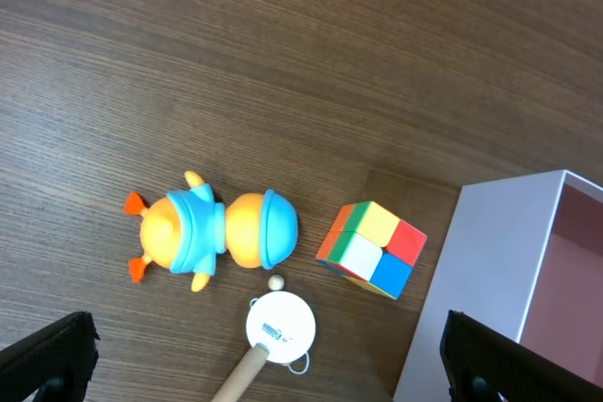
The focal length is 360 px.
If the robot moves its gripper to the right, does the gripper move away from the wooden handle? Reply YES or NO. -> YES
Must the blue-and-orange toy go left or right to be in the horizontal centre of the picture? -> right
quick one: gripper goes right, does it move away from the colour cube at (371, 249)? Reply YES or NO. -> NO
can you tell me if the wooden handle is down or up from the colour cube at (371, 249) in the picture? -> down
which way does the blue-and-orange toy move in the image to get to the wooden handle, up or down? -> down
